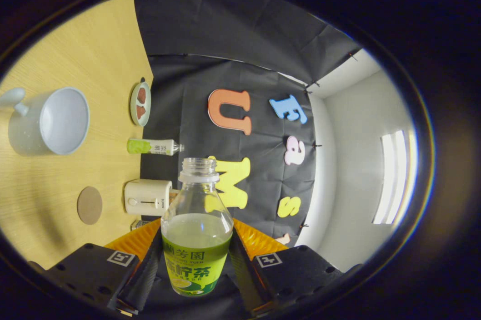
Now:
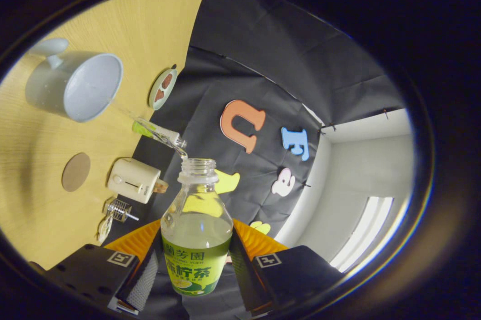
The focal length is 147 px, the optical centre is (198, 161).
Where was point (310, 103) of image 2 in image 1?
[284, 69]
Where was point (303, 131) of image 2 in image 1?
[291, 96]
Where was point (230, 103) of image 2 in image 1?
[211, 95]
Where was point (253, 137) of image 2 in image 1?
[247, 118]
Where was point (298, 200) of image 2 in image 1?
[316, 163]
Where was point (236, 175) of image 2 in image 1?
[245, 160]
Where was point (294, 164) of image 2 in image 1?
[296, 130]
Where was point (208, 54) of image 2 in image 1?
[171, 57]
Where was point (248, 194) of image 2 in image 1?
[264, 174]
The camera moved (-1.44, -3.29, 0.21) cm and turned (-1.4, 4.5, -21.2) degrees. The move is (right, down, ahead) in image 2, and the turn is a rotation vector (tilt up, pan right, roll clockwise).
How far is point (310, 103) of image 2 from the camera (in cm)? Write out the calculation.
In image 1: (284, 69)
Lens distortion: too large to triangulate
Estimated depth ≈ 76.0 cm
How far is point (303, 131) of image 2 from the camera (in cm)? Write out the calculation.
In image 1: (291, 96)
Lens distortion: too large to triangulate
Estimated depth ≈ 91.4 cm
